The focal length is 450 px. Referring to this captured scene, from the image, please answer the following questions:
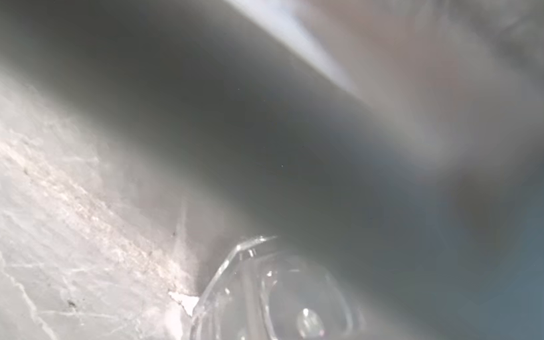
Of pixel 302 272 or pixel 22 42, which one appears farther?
pixel 302 272

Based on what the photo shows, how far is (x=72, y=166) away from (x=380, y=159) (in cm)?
8.8

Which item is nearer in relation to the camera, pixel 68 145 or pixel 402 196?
pixel 68 145

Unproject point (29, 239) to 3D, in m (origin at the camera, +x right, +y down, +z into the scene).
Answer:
(-0.074, 0.019, 0.124)

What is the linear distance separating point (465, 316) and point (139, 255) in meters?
0.109

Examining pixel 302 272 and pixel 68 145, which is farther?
pixel 302 272

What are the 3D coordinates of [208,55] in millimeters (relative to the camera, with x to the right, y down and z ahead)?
(-18, -28, 121)

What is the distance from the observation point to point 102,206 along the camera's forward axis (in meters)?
0.126

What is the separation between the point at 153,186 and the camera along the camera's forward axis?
0.127m

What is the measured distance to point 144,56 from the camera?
0.386 feet

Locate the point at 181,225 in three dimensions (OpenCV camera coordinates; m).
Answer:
(-0.028, 0.016, 0.132)

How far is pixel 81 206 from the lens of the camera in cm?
12.5

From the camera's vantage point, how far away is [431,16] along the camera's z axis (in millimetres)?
129

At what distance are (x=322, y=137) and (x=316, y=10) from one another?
0.031 meters

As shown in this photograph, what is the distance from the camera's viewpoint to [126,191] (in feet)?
0.414

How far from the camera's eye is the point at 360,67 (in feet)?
0.424

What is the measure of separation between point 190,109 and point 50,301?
0.241 feet

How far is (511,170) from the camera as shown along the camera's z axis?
14.6cm

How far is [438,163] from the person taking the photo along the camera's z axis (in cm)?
14.1

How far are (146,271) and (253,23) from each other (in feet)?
0.242

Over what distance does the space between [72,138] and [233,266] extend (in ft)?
0.197
